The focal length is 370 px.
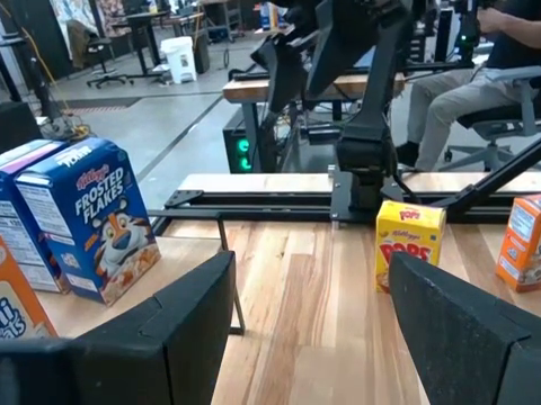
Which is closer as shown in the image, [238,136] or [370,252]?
[370,252]

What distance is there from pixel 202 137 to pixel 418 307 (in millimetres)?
3651

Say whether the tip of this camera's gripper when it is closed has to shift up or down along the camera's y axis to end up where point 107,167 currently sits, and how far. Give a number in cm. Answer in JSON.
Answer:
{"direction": "up", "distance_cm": 4.9}

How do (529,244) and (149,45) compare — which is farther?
(149,45)

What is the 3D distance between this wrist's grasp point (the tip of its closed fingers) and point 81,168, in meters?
0.23

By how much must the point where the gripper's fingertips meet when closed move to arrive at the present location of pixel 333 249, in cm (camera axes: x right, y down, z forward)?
(8.6, 5.4, 47.0)

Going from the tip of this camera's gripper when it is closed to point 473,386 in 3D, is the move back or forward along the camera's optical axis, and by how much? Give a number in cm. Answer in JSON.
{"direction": "back", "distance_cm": 4.4}

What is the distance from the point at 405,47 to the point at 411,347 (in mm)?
616

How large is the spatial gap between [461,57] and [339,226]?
1347 millimetres

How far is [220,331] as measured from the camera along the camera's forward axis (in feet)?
0.29

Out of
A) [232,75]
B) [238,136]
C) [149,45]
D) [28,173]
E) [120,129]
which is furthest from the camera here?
[149,45]

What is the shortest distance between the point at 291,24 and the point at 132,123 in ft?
14.08

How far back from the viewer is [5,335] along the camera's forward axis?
0.21m

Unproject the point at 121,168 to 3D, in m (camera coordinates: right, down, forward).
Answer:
(-0.126, -0.029, 0.312)

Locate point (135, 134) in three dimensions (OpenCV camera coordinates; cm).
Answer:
(-141.9, -72.1, 391.2)

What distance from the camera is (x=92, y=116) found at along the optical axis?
4648mm

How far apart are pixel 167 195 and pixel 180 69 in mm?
3675

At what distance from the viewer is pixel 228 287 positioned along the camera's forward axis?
3.69 inches

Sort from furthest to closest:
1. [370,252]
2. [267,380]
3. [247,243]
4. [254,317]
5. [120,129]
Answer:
[120,129], [247,243], [370,252], [254,317], [267,380]

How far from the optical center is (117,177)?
1.015 ft

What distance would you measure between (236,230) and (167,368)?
0.60 meters

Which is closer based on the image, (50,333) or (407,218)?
(50,333)

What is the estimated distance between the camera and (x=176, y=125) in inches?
158.83

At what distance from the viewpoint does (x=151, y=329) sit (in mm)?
63

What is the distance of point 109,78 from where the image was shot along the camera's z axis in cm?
569.8

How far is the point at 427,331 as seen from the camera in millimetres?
81

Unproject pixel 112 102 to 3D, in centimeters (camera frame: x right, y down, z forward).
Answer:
(-218.6, -138.2, 512.9)
